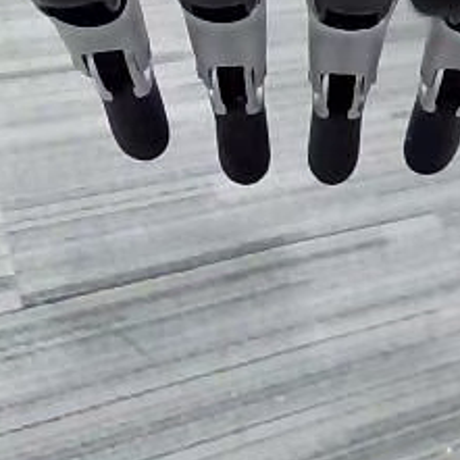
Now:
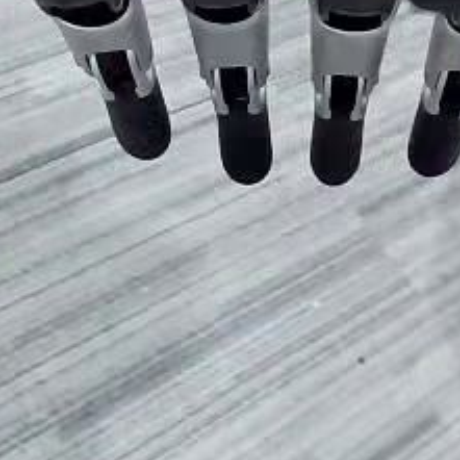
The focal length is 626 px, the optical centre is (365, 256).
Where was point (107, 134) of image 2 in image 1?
[274, 238]
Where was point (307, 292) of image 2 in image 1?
[439, 431]
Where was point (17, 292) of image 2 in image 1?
[165, 377]
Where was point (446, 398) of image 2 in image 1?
out of view
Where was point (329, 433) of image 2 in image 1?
out of view
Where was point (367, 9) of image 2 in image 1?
on the gripper
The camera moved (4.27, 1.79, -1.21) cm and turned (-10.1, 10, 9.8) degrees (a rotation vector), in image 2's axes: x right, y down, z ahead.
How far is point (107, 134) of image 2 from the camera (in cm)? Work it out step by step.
In image 1: (274, 238)
Lens distortion: small
Without the rotation = (274, 238) rotated by (10.1, -10, -9.8) degrees = (144, 150)
Shift in x = 144 - 107 = 37 px
Pixels from centre = 144 - 365 = -221 px
Depth = (focal length * move right - pixels from centre * move ahead) / shift = (626 * 4.27 - (-221) * (-1.21)) / 37 = (2673.02 - 267.41) / 37 = 2405.61 / 37 = 65.0 cm
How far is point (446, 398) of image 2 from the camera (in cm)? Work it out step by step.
In image 1: out of view, so can't triangulate
Depth by eye ~ 64.0 cm
